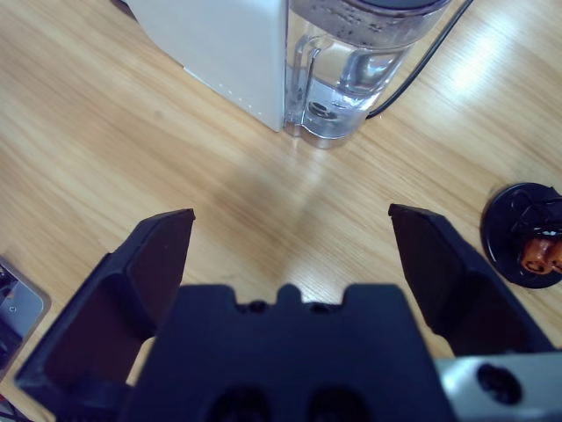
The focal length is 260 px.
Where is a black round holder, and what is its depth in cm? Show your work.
Location: (523, 213)
Edges: (521, 184), (521, 285)
Size in the image = 285 - 184 = 101 px
True size ≈ 10.5 cm
Depth = focal length × true size / size in the image = 260 × 10.5 / 101 = 27.0 cm
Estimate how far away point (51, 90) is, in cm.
27.3
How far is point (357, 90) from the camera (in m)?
0.177
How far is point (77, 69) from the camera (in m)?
0.276
